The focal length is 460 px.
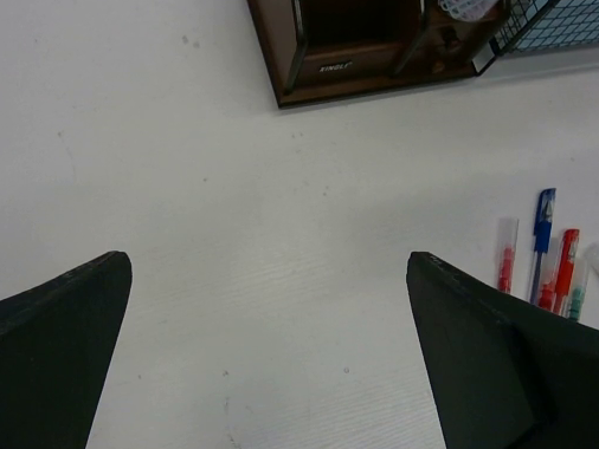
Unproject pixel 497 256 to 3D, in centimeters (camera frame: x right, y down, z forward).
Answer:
(17.4, 2.8, 41.1)

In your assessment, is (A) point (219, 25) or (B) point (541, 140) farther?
(B) point (541, 140)

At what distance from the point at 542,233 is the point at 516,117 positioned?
0.120 meters

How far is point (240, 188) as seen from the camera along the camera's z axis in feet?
1.261

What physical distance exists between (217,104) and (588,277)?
36.7cm

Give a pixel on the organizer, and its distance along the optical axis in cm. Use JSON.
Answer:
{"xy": [345, 11], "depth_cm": 37.7}

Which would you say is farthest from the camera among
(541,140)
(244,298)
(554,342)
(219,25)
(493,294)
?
(541,140)

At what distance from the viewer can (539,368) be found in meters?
0.074

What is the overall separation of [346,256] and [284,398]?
12.1 centimetres

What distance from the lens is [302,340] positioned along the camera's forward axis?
14.20 inches

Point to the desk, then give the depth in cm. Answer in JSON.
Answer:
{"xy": [116, 181], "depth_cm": 36.6}

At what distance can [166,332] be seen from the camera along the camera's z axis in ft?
1.127

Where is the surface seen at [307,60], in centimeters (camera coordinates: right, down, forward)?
(0.6, -13.0, 36.2)

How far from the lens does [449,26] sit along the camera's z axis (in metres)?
0.376

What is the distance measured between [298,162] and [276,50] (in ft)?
0.316

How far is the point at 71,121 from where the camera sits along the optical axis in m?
0.372

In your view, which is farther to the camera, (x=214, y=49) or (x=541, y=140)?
(x=541, y=140)

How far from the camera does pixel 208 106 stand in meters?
0.398

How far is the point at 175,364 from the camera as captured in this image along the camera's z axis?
339 mm
